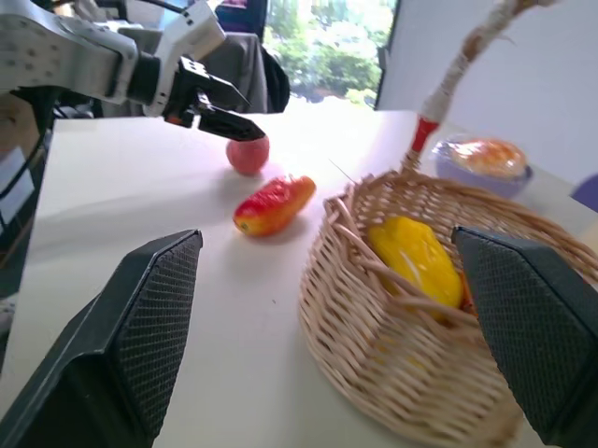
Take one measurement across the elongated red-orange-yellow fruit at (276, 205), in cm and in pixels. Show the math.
True span: about 4.7 cm
Opposite edges: (262, 188), (290, 222)
Span in the image = sqrt((290 - 262)^2 + (222 - 188)^2) = 44 px
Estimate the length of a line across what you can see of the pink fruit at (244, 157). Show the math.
True span: about 5.2 cm
Opposite edges: (229, 159), (268, 154)
Span in the image = sqrt((268 - 229)^2 + (159 - 154)^2) = 39 px
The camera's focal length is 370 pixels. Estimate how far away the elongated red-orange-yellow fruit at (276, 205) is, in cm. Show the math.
Distance from the camera = focal length * true span / span in the image = 370 * 4.7 / 44 = 39.5 cm
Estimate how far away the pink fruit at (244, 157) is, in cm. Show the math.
Distance from the camera = focal length * true span / span in the image = 370 * 5.2 / 39 = 49.3 cm
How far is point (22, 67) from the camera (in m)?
0.287
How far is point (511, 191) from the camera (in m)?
0.509
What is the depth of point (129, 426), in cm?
6.3
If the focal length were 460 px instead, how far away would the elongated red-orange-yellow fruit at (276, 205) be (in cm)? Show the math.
Distance from the camera = focal length * true span / span in the image = 460 * 4.7 / 44 = 49.1 cm
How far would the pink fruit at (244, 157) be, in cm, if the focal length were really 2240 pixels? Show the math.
Distance from the camera = focal length * true span / span in the image = 2240 * 5.2 / 39 = 298.7 cm
